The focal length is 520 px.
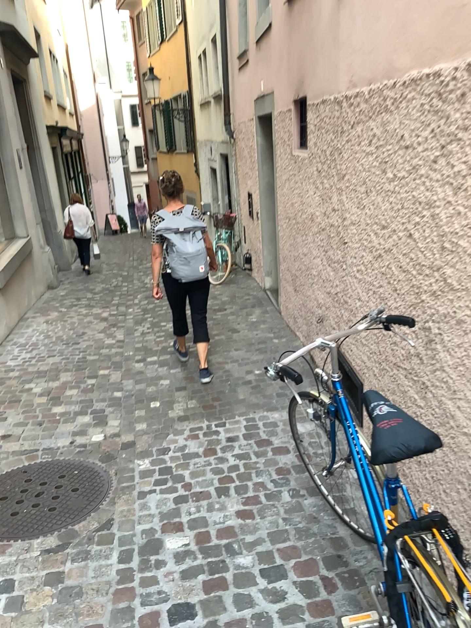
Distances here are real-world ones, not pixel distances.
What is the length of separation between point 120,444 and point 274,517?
1.19m

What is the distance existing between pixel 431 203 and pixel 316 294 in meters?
1.97

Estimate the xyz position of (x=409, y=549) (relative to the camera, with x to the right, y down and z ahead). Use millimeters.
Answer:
(426, 589, 1271)

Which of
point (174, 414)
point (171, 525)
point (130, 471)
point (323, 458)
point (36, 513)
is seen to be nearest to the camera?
point (323, 458)

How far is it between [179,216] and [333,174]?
1.21 meters

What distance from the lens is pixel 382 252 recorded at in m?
2.36

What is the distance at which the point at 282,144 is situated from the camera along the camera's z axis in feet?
15.2

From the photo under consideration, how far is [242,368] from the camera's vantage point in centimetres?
429

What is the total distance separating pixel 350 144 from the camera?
2.73m

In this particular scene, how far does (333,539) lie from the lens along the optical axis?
7.21ft

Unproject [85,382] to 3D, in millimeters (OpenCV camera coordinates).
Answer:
(-1196, 609, 4211)

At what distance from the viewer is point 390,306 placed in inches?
90.2

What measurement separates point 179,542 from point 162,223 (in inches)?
88.0

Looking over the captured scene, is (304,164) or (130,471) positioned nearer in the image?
(130,471)

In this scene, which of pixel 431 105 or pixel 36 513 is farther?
pixel 36 513

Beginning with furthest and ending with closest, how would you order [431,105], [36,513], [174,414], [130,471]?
[174,414] → [130,471] → [36,513] → [431,105]

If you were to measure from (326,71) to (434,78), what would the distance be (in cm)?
149

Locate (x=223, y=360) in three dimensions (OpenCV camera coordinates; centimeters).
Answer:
(-10, 46, 449)

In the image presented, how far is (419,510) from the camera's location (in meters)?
1.37

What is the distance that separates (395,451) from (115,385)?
3284 mm

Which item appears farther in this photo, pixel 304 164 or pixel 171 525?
pixel 304 164

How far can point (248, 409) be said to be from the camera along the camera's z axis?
3.54 m

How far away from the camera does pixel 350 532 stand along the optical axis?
2238 millimetres
